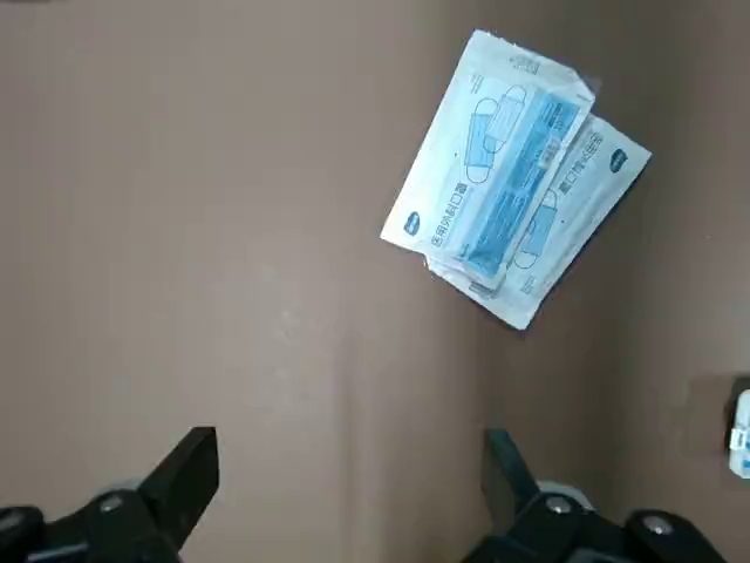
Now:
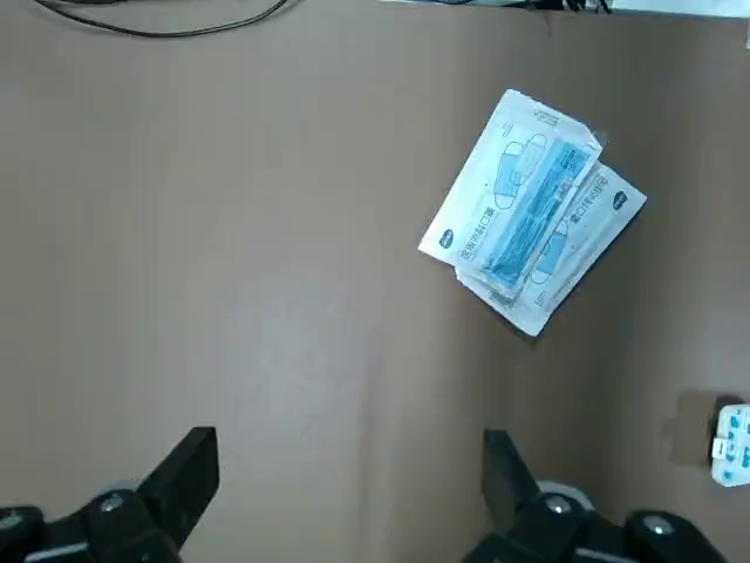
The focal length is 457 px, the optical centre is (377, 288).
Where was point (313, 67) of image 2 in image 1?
[232, 23]
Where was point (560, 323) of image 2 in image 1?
[553, 311]
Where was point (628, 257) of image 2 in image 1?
[630, 227]
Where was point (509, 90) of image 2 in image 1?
[477, 32]
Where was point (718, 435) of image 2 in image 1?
[737, 425]
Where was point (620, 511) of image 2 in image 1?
[622, 511]
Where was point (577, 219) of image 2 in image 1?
[567, 188]
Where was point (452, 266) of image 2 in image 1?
[423, 255]
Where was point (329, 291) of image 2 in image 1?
[282, 294]
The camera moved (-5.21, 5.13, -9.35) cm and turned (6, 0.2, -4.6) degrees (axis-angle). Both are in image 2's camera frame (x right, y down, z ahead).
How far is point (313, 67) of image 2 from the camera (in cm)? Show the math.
Match in image 1: (232, 23)
Lens distortion: small
With the camera's turn undone = (232, 23) rotated by (-6, -0.2, 4.6) degrees = (257, 73)
Shift in x = 257 - 313 = -56 px
Pixels from centre = 257 - 377 = -120 px
Depth = (focal length * move right - pixels from centre * move ahead) / shift = (457 * (-5.21) - (-120) * (-9.35)) / (-56) = (-2380.97 - 1122) / (-56) = -3502.97 / (-56) = 62.6 cm
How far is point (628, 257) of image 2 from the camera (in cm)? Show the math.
Match in image 1: (630, 227)
Lens distortion: small
With the camera's turn undone = (630, 227) rotated by (-6, -0.2, 4.6) degrees = (629, 295)
Shift in y = 295 - 257 = 38 px
Pixels from centre = 295 - 288 = 7 px
Depth = (focal length * move down - pixels from centre * move ahead) / shift = (457 * 5.13 - 7 * (-9.35)) / 38 = (2344.41 - (-65.45)) / 38 = 2409.86 / 38 = 63.4 cm
